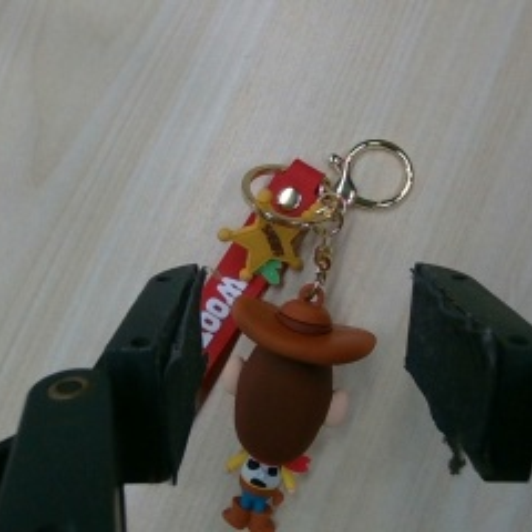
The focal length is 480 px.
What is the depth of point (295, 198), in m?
0.150
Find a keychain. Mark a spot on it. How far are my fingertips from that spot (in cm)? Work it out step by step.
Where the fingertips would meet: pixel (309, 298), depth ≈ 11.4 cm
Keychain: pixel (289, 404), depth ≈ 12.7 cm
Forward = object depth - fingertip depth = 12.7 - 11.4 = 1.3 cm
Right of the fingertips ≈ -0.4 cm
Down from the fingertips ≈ 2.9 cm
Distance = sqrt(forward^2 + right^2 + down^2) = sqrt(1.3^2 + (-0.4)^2 + 2.9^2) = 3.2 cm
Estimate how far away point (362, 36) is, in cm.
16.3
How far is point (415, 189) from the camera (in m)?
0.156
